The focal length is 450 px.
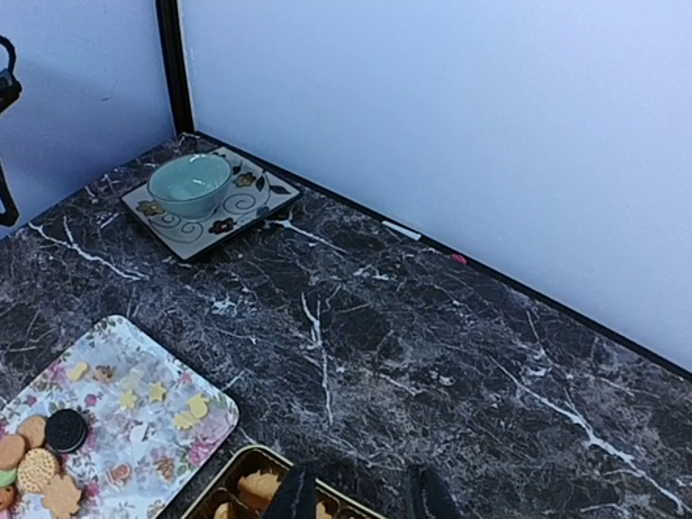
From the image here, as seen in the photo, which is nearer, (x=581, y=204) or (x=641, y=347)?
(x=581, y=204)

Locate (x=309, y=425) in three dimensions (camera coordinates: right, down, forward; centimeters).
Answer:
(-3.5, 15.7, 40.5)

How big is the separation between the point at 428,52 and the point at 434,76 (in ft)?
0.096

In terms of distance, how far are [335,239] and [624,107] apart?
1.279 ft

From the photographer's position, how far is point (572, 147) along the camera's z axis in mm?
428

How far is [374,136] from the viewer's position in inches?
23.38

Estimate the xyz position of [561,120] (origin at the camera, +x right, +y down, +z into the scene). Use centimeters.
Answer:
(22.7, -14.7, 42.1)

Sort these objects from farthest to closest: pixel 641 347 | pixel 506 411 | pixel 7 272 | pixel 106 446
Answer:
1. pixel 7 272
2. pixel 641 347
3. pixel 506 411
4. pixel 106 446

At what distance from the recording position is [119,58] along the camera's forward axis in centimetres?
67.3

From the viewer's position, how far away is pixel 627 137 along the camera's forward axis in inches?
15.04

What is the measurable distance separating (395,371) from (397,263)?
0.161m

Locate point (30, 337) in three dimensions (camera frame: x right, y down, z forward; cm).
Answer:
(-38.7, 9.6, 45.2)

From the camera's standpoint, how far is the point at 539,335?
0.486m

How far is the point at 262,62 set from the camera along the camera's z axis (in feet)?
2.113

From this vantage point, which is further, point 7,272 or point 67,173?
point 67,173

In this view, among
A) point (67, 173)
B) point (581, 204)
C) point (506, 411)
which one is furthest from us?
point (67, 173)

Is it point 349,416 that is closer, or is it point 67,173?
point 349,416

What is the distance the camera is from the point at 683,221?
382 mm

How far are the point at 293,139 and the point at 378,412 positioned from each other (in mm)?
453

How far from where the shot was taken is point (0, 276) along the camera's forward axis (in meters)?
0.521

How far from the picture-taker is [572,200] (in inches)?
18.12

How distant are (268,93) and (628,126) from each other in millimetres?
519

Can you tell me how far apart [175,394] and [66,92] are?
551mm
